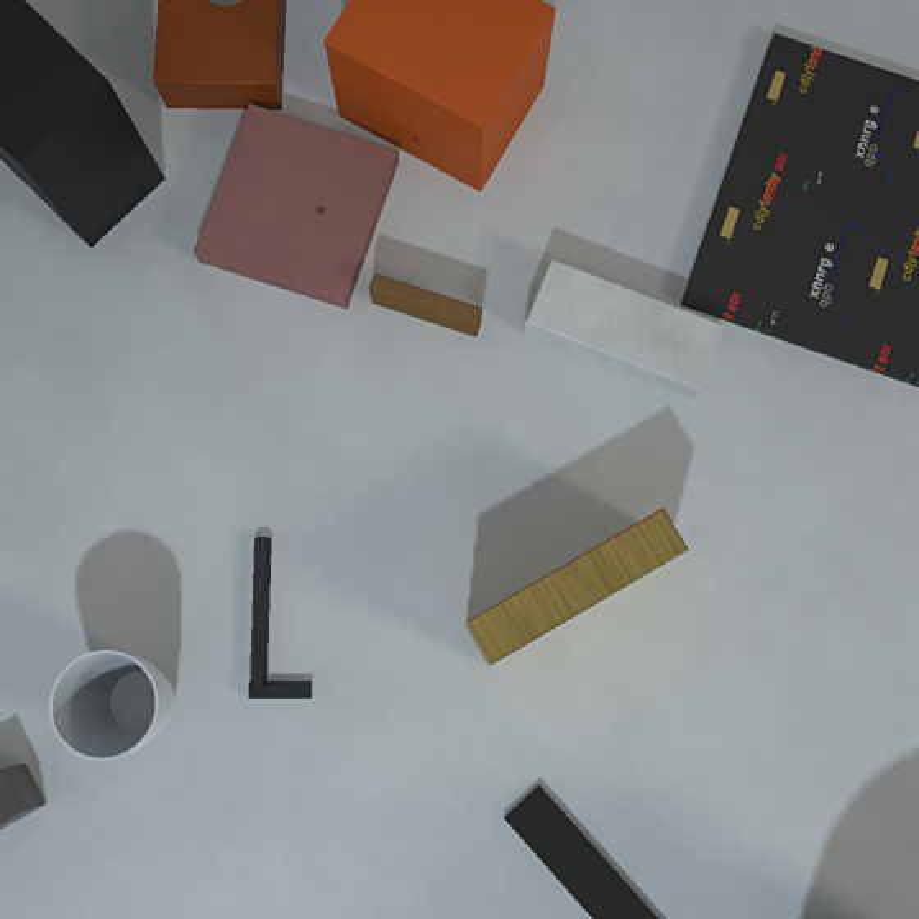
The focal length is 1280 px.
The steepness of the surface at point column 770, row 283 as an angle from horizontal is 0 degrees.
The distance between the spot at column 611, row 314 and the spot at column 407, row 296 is 0.111 m.
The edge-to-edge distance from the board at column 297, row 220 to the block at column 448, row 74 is 0.007 m.
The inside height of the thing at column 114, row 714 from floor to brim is 0.073 m.
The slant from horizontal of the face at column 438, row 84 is 0 degrees.
